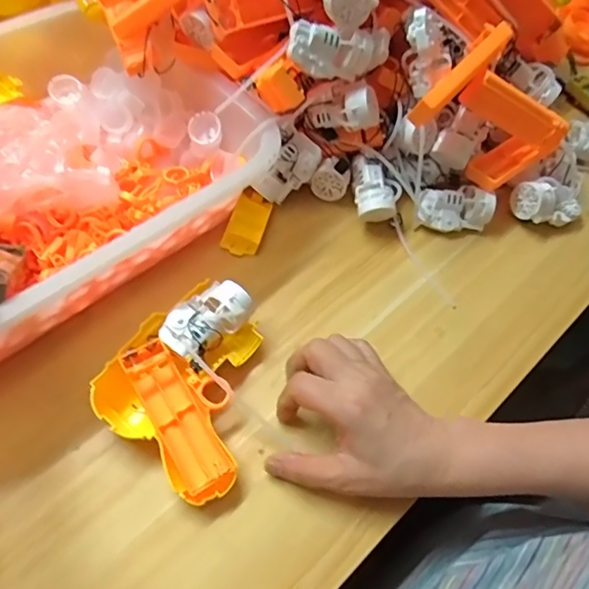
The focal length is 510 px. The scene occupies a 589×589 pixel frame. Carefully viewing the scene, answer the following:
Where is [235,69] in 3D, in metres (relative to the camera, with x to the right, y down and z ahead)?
(-0.050, -0.191, 0.430)

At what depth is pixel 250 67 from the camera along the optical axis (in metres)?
0.439

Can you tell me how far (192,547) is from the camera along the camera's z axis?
1.108 ft

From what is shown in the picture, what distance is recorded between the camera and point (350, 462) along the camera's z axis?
0.334m

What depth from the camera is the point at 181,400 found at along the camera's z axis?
36.8cm

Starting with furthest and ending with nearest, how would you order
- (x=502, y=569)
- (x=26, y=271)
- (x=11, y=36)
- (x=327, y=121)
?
(x=11, y=36), (x=327, y=121), (x=26, y=271), (x=502, y=569)

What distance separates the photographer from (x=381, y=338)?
1.406 feet

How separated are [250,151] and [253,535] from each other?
1.016ft

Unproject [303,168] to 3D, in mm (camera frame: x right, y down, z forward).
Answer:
(9, -117, 469)

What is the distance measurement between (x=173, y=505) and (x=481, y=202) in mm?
368

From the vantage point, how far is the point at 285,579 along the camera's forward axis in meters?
0.335

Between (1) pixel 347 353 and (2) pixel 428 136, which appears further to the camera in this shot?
(2) pixel 428 136

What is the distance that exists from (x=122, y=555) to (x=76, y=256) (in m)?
0.225

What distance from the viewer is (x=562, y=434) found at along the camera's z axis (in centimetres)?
34.6

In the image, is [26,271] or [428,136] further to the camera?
[428,136]

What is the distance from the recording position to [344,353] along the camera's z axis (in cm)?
36.8

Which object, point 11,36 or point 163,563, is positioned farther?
point 11,36

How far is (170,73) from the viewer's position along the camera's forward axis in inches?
18.91

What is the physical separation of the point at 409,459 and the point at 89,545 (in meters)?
0.216

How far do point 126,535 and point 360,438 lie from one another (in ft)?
0.552

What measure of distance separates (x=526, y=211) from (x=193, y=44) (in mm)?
341

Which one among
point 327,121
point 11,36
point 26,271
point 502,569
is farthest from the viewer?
point 11,36

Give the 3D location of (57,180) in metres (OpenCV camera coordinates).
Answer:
(-0.180, -0.086, 0.384)
